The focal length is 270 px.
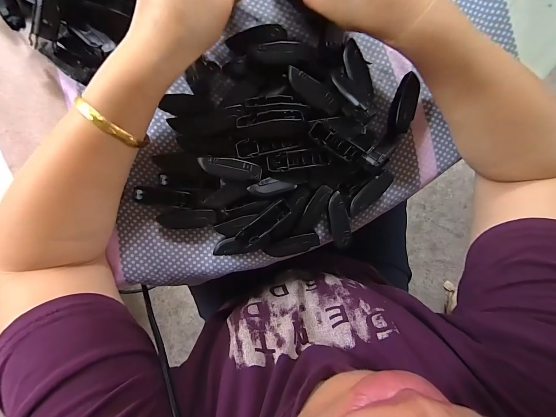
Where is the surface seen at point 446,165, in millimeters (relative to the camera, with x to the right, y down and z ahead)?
(171, -43, 272)

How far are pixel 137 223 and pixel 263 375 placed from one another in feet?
0.595

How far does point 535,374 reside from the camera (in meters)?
0.166

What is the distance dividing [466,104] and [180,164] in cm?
25.3

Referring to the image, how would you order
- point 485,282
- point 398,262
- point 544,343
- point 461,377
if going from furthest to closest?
point 398,262, point 485,282, point 461,377, point 544,343

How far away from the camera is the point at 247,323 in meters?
0.271

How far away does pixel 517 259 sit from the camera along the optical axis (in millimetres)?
207

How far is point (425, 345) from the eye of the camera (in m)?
0.219

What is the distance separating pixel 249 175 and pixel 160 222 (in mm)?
105

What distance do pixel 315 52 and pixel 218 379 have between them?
0.290 metres

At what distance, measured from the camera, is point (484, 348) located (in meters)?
0.195

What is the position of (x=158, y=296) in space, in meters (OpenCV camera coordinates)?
(-0.491, 0.362, 1.104)

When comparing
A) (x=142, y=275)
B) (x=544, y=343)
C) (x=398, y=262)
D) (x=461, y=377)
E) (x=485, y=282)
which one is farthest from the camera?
(x=398, y=262)

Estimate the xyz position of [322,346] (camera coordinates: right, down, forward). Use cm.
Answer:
(4.1, 12.7, 24.9)

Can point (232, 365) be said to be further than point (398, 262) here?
No

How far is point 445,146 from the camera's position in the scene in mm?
272

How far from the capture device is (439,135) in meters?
0.270

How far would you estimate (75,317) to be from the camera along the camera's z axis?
0.630 ft

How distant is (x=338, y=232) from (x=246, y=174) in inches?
4.09

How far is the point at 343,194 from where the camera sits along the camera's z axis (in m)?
0.255

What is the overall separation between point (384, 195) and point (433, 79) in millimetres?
109

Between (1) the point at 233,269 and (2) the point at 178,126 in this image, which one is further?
(1) the point at 233,269
